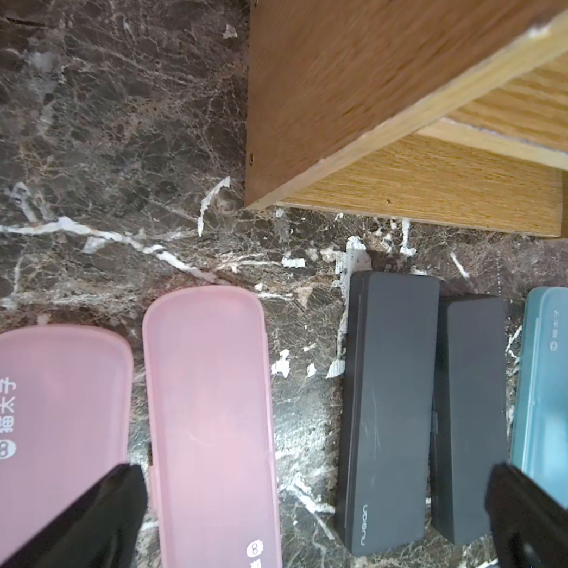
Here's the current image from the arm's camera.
The gap from the gripper tips to the pink case at pixel <212, 471> is around sixteen centimetres.
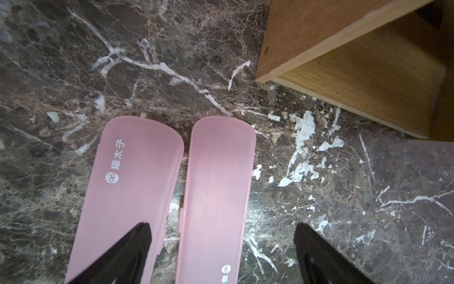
The gap from the gripper tips to the pink case at pixel <128, 195> is around ten centimetres.
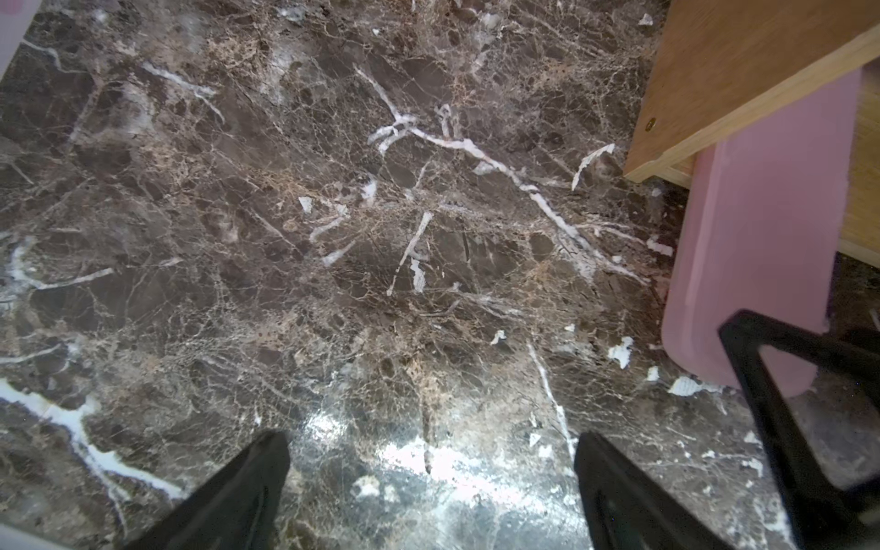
The gap from the gripper tips to the pink case at pixel <768, 188> is around twenty-five centimetres.
